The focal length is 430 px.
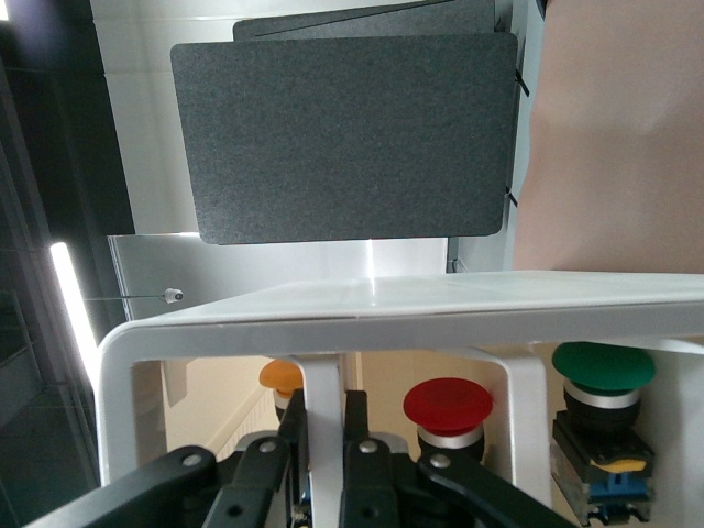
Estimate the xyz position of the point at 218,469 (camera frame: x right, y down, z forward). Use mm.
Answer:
(-37, 55, 116)

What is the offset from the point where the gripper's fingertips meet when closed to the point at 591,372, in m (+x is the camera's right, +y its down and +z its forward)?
(0.108, -0.019, 0.012)

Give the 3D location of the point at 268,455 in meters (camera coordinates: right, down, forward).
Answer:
(-0.023, 0.051, 0.115)

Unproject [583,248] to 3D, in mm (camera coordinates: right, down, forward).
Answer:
(215, -19, 399)

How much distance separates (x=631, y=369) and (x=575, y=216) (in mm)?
278

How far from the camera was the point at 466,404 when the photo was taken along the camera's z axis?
181 millimetres

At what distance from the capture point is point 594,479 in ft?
0.588

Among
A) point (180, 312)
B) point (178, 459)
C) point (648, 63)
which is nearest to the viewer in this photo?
point (178, 459)

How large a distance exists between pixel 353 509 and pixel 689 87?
0.324 meters

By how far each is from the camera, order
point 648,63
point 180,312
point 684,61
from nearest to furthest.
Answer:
point 180,312 < point 684,61 < point 648,63

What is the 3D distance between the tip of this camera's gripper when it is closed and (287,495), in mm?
49

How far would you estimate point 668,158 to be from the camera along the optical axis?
0.944 ft

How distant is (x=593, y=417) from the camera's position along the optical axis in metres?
0.179

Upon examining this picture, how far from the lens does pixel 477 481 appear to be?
10.2 cm

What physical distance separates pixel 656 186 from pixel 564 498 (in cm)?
22.6

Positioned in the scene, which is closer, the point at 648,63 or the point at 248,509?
the point at 248,509

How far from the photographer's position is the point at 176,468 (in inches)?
4.23

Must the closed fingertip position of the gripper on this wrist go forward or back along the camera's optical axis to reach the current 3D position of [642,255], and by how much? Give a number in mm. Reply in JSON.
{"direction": "forward", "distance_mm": 151}

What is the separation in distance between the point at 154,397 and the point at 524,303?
0.127 m

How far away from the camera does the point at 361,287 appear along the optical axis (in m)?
0.274

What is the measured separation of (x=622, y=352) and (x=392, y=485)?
0.130 m

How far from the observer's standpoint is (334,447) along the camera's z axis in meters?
0.144

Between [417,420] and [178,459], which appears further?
[417,420]

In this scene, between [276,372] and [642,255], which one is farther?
[642,255]

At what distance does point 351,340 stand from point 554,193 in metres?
0.399

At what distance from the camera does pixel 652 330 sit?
0.132m

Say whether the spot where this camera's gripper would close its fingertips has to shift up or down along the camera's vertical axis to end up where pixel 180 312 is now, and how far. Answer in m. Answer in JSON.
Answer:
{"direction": "up", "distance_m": 0.045}
